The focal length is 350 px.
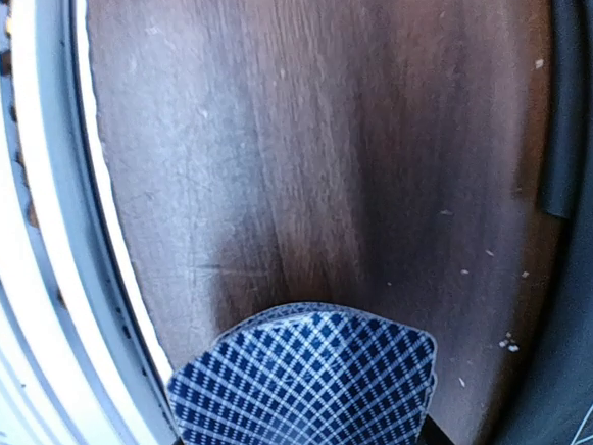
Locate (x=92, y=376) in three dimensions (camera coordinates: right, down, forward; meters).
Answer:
(-0.077, 0.057, 0.106)

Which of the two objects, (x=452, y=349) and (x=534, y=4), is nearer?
(x=534, y=4)

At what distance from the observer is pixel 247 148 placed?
3.43 inches

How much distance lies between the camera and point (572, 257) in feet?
0.296

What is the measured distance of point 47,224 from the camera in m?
0.090

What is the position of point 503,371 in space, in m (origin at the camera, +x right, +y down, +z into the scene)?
(0.081, 0.059, 0.111)

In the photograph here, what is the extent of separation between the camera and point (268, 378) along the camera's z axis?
6.1cm

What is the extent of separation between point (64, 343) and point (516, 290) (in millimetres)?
162

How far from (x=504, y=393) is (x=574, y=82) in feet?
0.398

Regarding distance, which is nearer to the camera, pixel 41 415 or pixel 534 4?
pixel 534 4

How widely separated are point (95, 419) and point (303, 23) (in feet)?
0.535

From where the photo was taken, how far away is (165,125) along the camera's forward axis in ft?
0.278

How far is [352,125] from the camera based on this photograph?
8.6cm

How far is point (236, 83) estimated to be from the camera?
82 millimetres

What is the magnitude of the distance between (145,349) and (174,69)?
87mm

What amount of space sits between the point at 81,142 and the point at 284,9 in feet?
0.219

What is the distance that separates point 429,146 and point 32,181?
119mm

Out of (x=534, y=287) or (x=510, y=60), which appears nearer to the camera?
(x=510, y=60)

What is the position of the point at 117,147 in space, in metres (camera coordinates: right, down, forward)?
(-0.049, -0.021, 0.086)

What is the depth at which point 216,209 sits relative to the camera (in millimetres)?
91

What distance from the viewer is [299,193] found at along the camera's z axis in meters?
0.091
